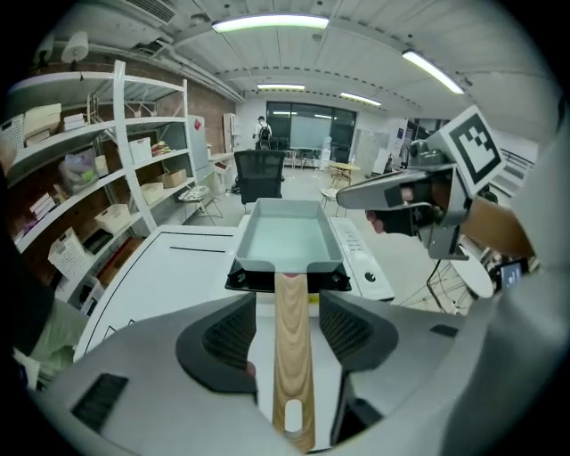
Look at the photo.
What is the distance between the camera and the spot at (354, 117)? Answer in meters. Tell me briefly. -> The camera is 4.09 m from the spot at (354, 117).
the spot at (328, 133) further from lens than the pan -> Yes
